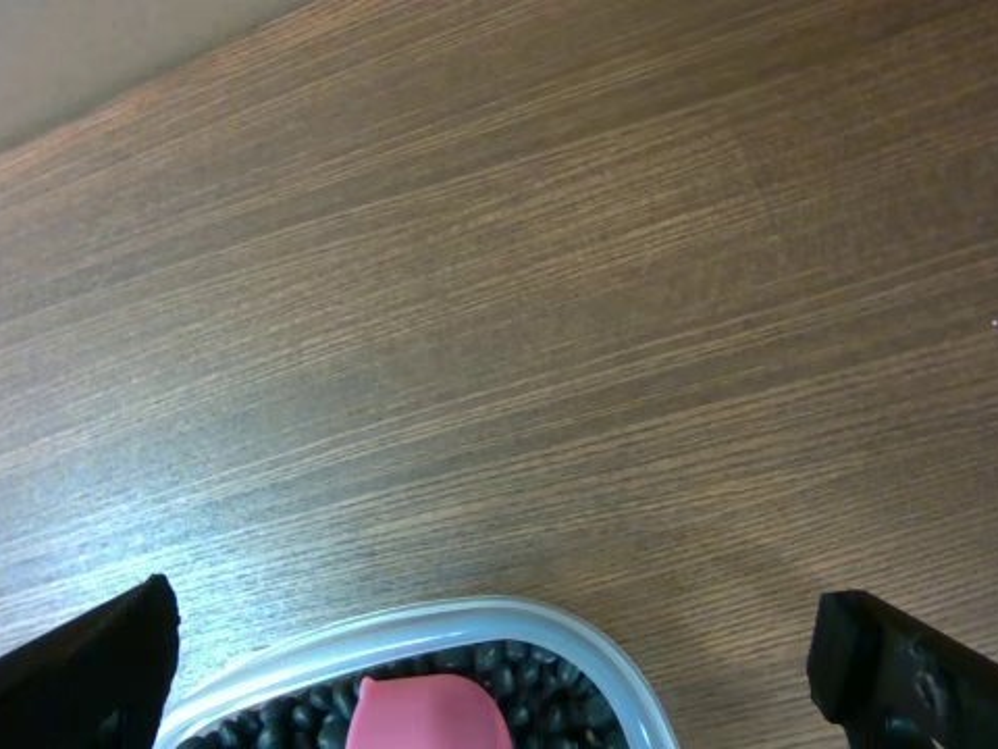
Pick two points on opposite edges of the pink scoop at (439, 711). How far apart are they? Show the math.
Actual size ≈ 4.1 cm
Edge pixels: (356, 711), (500, 711)
Apparent size = 500 - 356 = 144 px
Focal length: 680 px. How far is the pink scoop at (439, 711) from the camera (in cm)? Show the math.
Distance from the camera = focal length · actual size / apparent size = 680 · 4.1 / 144 = 19.4 cm
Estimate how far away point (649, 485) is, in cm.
24.5
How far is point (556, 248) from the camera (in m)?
0.273
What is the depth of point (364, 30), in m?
0.320
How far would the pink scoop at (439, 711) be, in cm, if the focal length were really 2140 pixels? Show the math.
Distance from the camera = focal length · actual size / apparent size = 2140 · 4.1 / 144 = 60.9 cm
